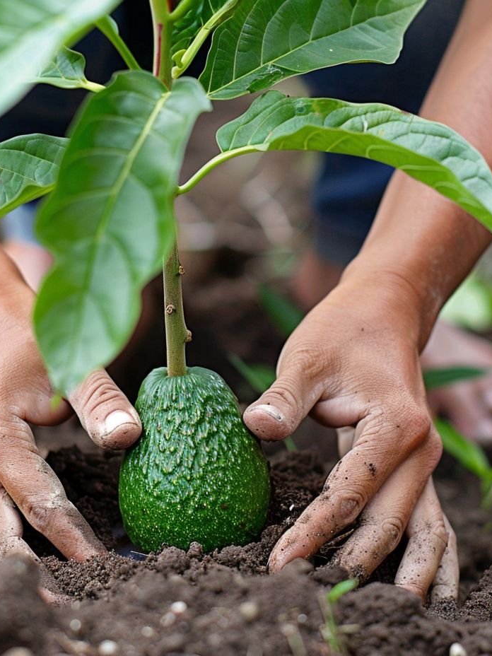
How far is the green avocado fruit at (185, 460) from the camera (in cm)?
79.4
